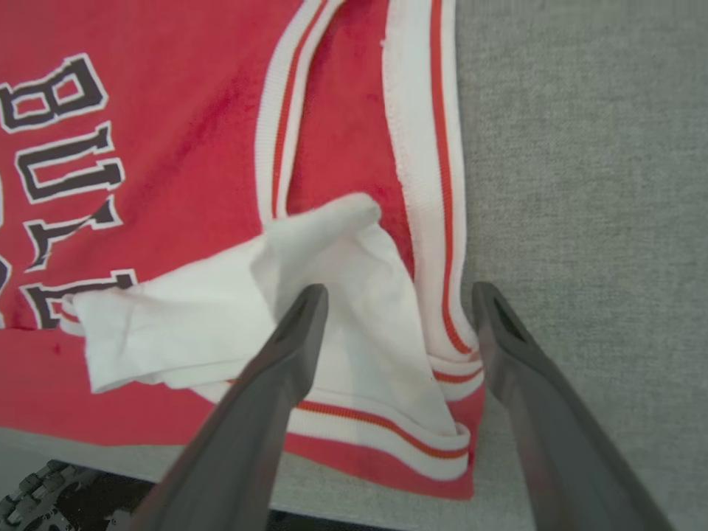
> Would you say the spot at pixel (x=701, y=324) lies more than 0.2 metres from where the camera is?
no
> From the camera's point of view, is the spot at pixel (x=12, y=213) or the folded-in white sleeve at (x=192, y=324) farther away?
the spot at pixel (x=12, y=213)
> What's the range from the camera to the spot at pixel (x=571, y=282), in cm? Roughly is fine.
approx. 11 centimetres
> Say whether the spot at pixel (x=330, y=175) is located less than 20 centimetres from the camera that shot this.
yes
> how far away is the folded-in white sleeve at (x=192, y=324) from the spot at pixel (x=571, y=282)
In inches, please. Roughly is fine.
approx. 5 inches
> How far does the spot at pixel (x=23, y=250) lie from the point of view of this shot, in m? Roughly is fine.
approx. 0.17 metres
